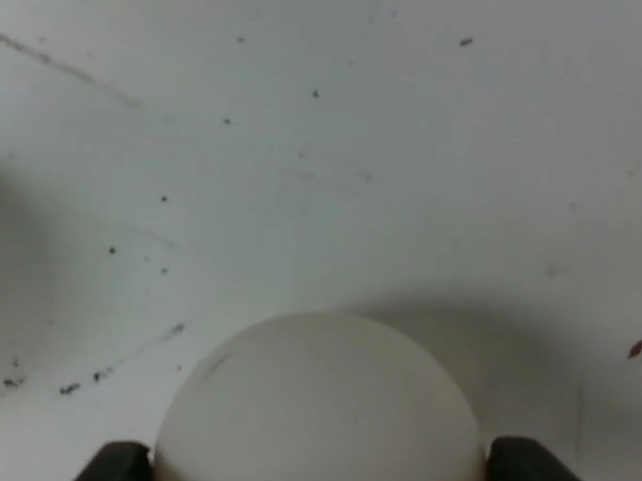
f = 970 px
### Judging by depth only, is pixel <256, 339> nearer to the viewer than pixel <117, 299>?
Yes.

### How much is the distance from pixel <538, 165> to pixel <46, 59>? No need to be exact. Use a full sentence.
The distance from pixel <538, 165> to pixel <46, 59> is 69 mm.

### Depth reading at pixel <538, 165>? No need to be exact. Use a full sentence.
The camera is separated from pixel <538, 165> by 130 mm.

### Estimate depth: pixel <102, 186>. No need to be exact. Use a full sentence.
Pixel <102, 186> sits 137 mm from the camera.

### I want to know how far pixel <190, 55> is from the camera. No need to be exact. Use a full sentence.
Pixel <190, 55> sits 133 mm from the camera.

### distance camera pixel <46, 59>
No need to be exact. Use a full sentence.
The distance from the camera to pixel <46, 59> is 136 mm.

